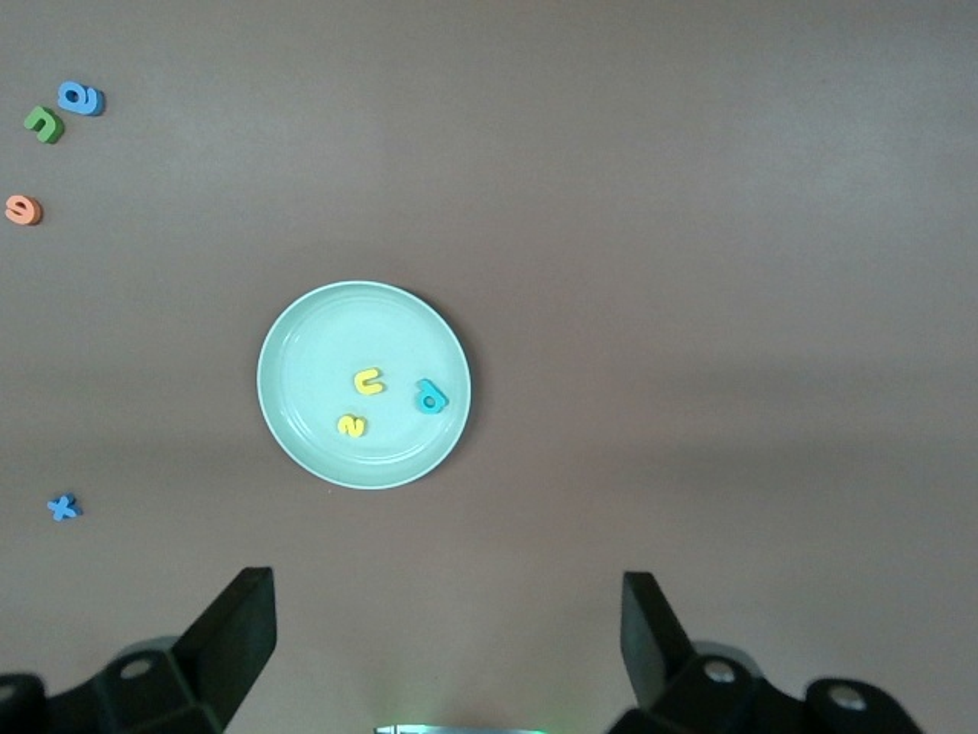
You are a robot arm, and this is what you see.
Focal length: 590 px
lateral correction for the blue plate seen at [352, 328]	0.117 meters left
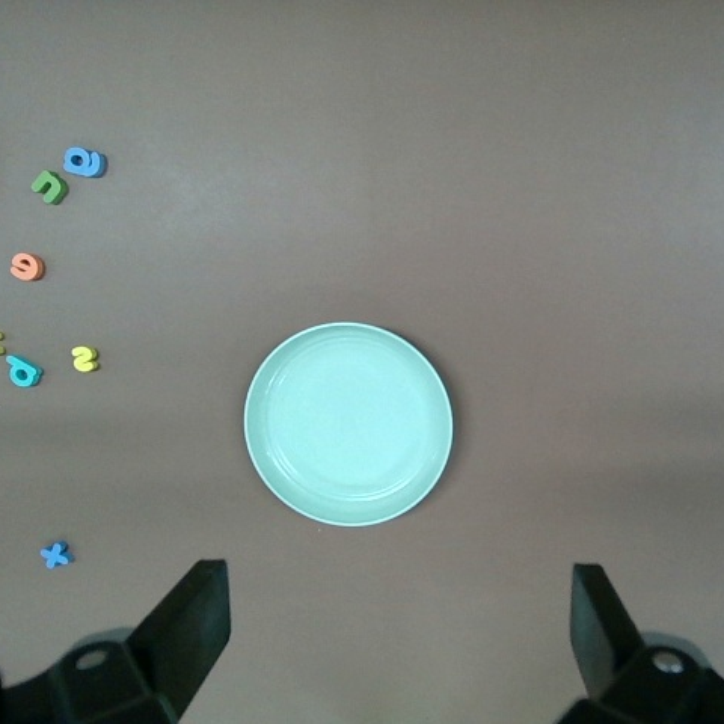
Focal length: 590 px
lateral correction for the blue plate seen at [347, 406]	0.080 meters left
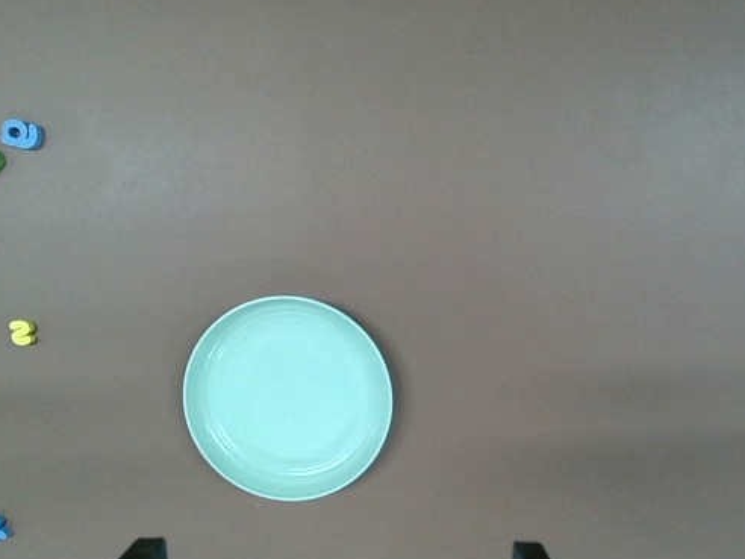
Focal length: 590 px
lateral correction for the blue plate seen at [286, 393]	0.080 meters left
